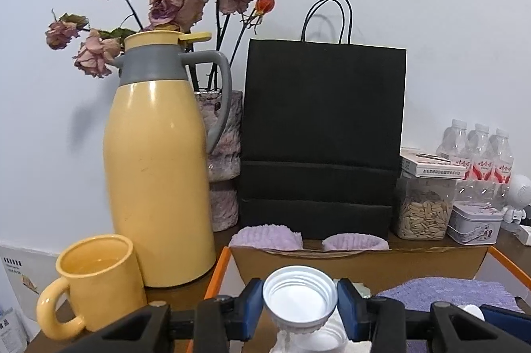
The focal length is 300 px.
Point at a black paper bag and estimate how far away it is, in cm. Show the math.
Location: (320, 136)
Endpoints: (241, 136), (400, 145)
Apparent span = √((400 − 241)² + (145 − 136)²) = 159 px
Real span ≈ 25.4 cm
Distance = focal length × real span ÷ apparent span = 300 × 25.4 ÷ 159 = 47.9 cm
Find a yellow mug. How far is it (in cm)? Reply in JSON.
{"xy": [96, 283], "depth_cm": 22.8}
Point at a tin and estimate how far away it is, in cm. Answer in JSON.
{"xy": [474, 223], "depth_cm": 47.8}
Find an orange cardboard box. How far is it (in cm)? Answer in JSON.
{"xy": [215, 287], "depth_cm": 23.9}
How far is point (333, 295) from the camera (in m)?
0.143
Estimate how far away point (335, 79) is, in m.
0.420
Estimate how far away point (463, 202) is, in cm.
54.0
